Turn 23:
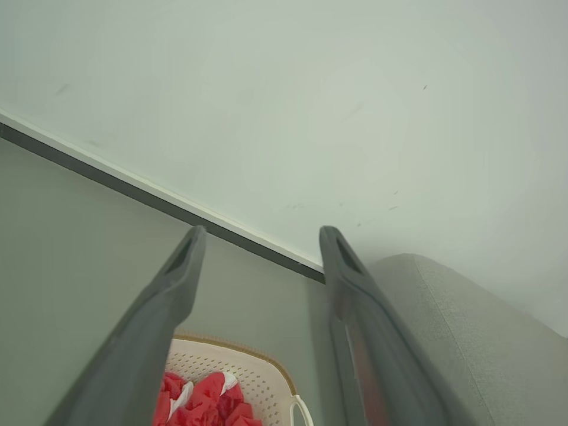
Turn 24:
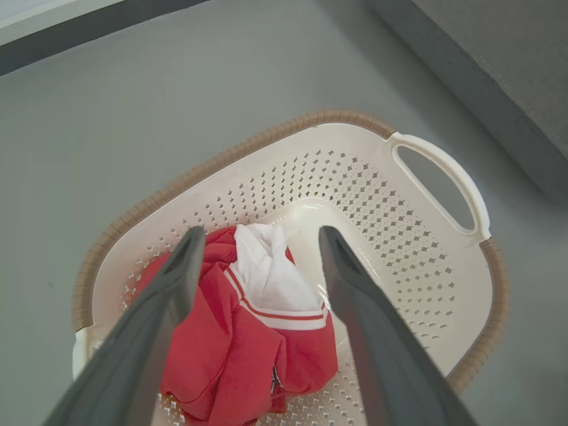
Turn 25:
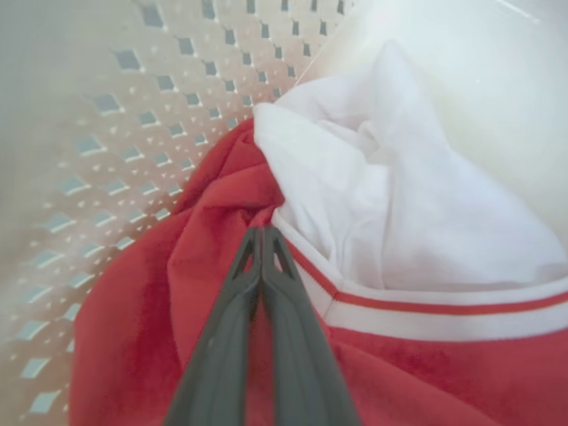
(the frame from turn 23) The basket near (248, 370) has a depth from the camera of 0.477 metres.
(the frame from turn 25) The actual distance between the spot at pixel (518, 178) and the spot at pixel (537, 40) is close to 0.070 metres.
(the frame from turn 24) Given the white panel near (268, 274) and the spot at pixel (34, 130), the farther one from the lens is the spot at pixel (34, 130).
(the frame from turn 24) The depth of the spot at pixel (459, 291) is 0.261 metres.
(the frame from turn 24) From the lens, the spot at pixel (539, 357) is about 0.366 metres away.
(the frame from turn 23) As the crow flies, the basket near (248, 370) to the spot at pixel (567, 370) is 0.747 metres.
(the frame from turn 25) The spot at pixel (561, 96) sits 0.154 metres from the camera.
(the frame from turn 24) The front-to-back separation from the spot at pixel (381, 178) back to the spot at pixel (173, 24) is 0.163 metres.
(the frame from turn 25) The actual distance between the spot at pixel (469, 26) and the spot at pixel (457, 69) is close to 0.021 metres.
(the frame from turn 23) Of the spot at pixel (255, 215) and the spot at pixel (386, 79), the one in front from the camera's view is the spot at pixel (386, 79).
